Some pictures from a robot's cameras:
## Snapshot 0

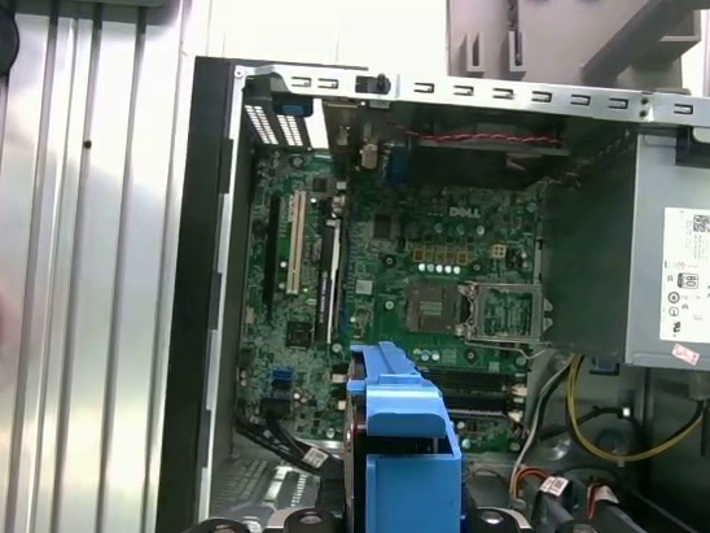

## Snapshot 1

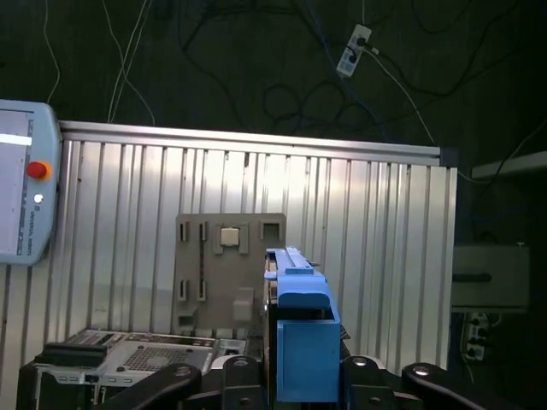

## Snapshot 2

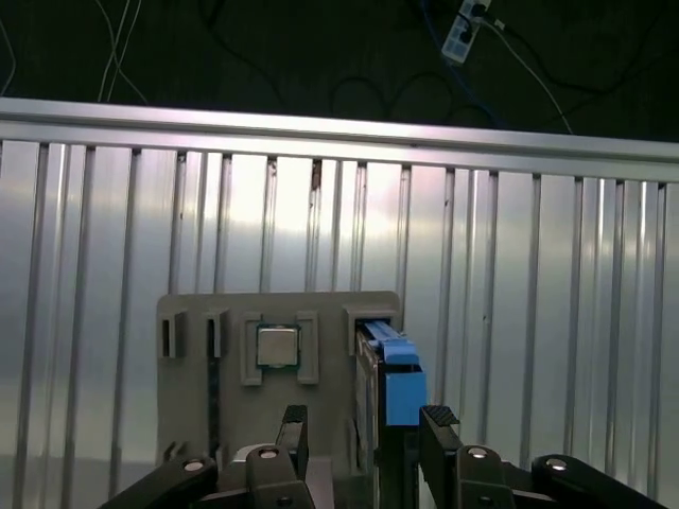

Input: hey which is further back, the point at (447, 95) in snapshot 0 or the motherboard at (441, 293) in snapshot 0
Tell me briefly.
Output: the motherboard at (441, 293) in snapshot 0
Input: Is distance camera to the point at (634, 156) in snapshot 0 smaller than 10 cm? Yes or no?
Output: no
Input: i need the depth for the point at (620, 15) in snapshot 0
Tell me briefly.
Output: Approximately 46.4 cm.
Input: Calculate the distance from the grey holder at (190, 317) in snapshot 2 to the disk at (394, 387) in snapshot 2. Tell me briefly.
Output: I get 21.1 cm.
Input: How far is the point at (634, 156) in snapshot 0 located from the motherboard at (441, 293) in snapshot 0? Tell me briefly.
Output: Best guess: 18.3 cm.
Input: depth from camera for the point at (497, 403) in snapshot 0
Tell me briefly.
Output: The point at (497, 403) in snapshot 0 sits about 42.0 cm away.
